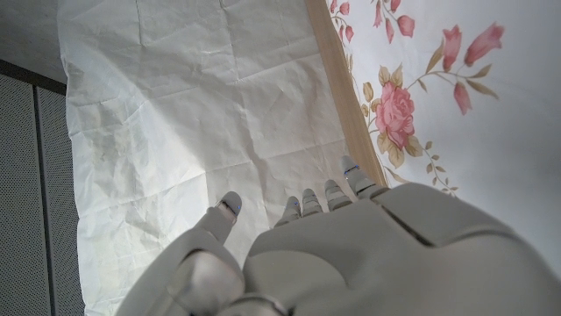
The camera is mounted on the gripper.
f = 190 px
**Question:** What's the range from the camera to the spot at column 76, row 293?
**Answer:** 1084 millimetres

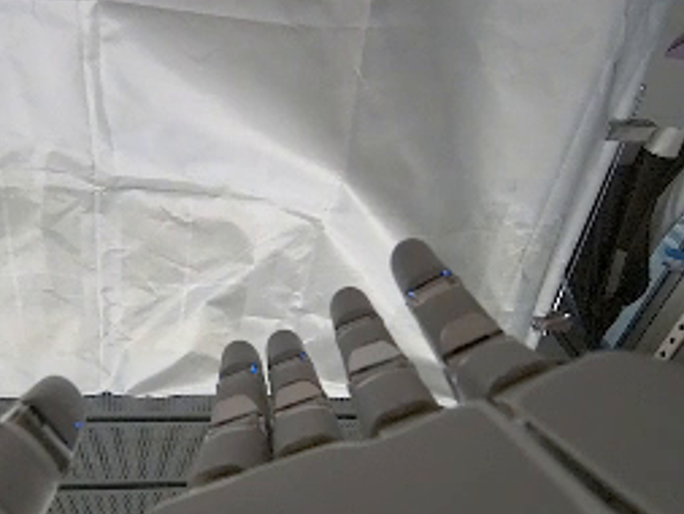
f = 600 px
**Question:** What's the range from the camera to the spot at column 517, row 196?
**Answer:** 685 millimetres

